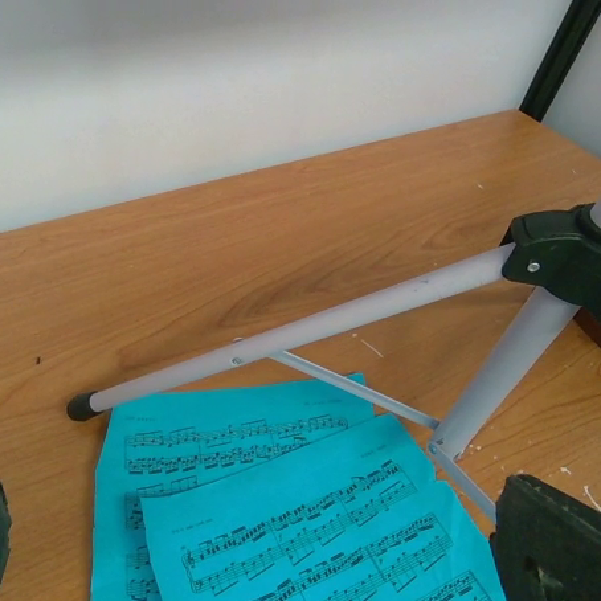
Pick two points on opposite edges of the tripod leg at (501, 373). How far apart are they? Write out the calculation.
Physical size ≈ 1.7 cm
Edge pixels: (486, 361), (515, 384)
Size in pixels = √((515 − 486)² + (384 − 361)²) = 37 px
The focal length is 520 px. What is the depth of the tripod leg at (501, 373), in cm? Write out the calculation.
Depth = focal length × physical size / size in pixels = 520 × 1.7 / 37 = 23.9 cm
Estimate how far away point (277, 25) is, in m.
0.508
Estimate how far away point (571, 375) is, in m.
0.440
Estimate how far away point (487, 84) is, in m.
0.718
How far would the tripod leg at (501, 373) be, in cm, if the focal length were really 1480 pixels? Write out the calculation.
Depth = focal length × physical size / size in pixels = 1480 × 1.7 / 37 = 68.0 cm
